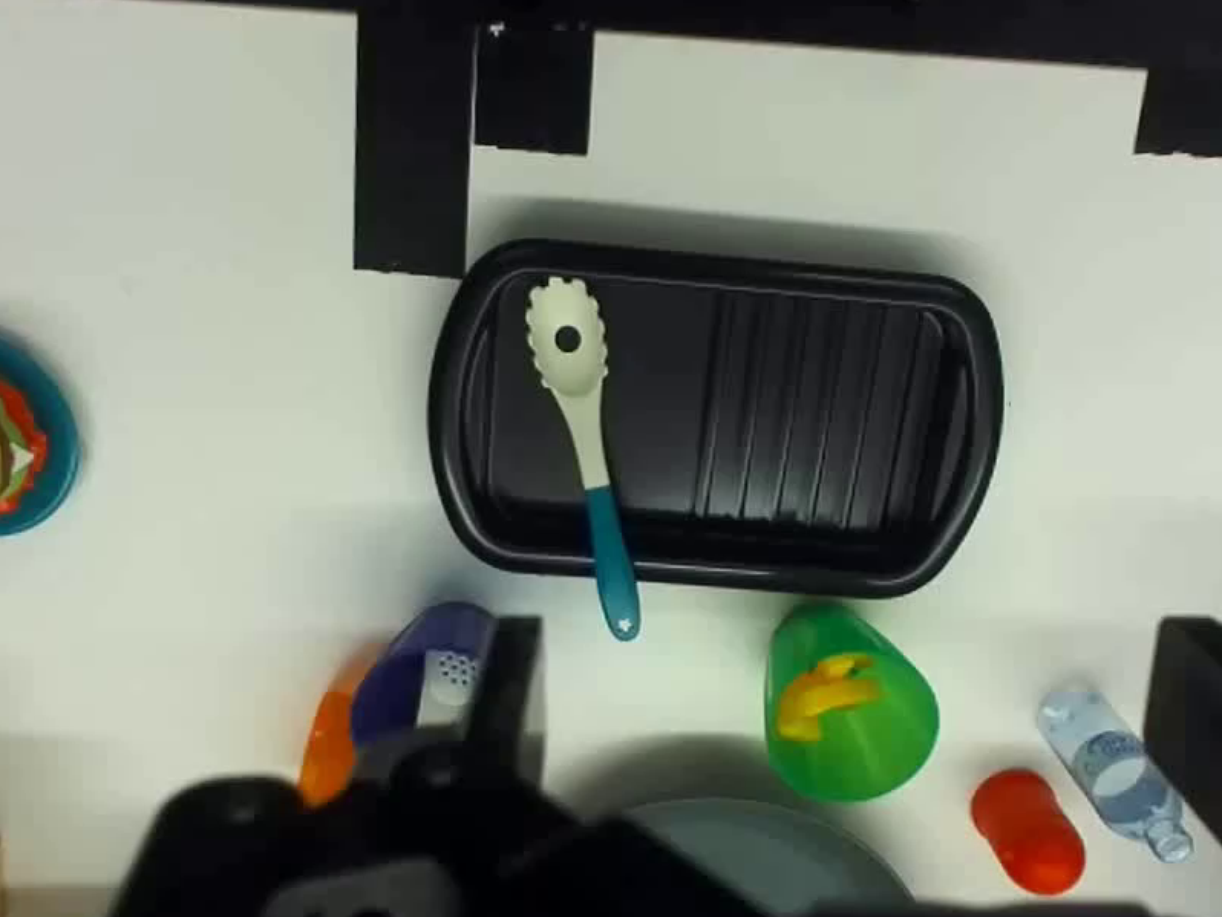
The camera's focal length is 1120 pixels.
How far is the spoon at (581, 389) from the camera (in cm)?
50.4
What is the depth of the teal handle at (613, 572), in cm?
52.0
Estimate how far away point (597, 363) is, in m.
0.510
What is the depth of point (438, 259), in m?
0.505
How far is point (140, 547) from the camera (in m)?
0.547
